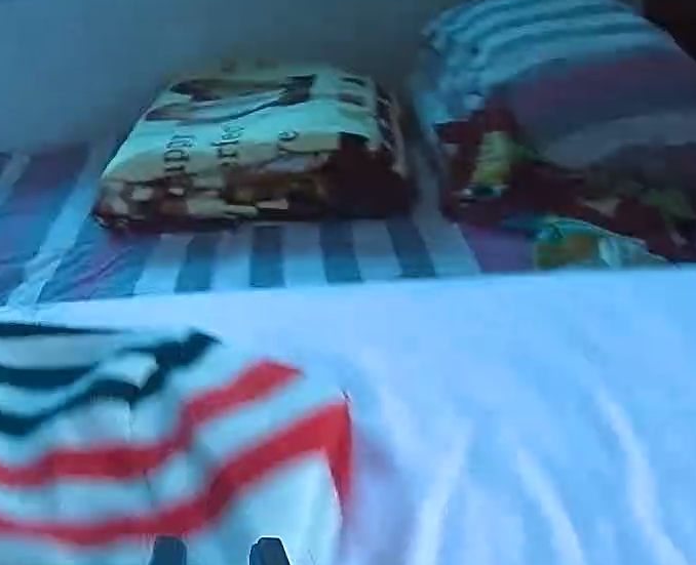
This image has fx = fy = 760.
Report the depth value at the spot at (678, 304). Give it in cm. Tell me briefly.
=> Roughly 41.4 centimetres from the viewpoint.
Give the depth of the spot at (133, 186) relative to the camera. Give it in cm. Tell me briefly.
=> It's 116.6 centimetres away.
Tell me the distance from the viewpoint to the spot at (97, 274). Give it in cm. Tell me briefly.
=> It's 107.9 centimetres away.
how far is the spot at (409, 265) from the spot at (603, 244) in real life
Give it in cm. Tell me briefly.
=> The distance is about 27.5 centimetres.
Please estimate how far the spot at (100, 282) lies from the spot at (678, 304). Give it in cm. Tell me briefly.
=> Just about 84.1 centimetres.
please estimate depth for the spot at (100, 282)
Give it in cm. Tell me briefly.
=> Around 105.2 centimetres.
What is the distance between the camera and the spot at (345, 190), in cm? Tell me briefly.
=> Depth: 115.6 centimetres.
